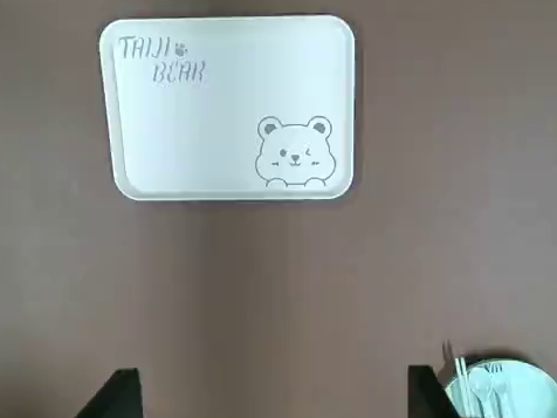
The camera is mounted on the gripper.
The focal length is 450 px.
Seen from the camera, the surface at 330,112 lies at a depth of 55.9cm.
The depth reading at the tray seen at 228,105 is 56.9cm.
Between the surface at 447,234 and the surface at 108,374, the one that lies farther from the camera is the surface at 108,374.
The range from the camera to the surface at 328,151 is 57.2cm.
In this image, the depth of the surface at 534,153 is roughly 55.1cm.
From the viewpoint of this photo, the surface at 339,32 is 53.5cm away.
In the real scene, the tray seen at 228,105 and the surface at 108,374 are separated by 43.0cm, point to point.
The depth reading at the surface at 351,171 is 57.5cm.
